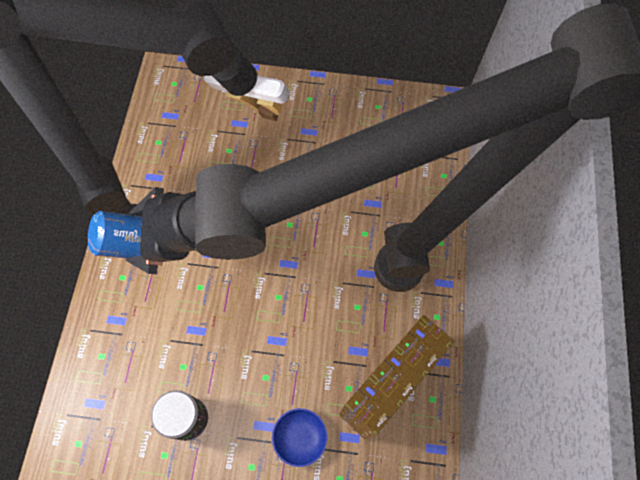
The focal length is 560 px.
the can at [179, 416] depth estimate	89.2 centimetres
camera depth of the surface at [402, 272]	99.4 centimetres
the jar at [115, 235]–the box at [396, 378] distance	46.2 centimetres
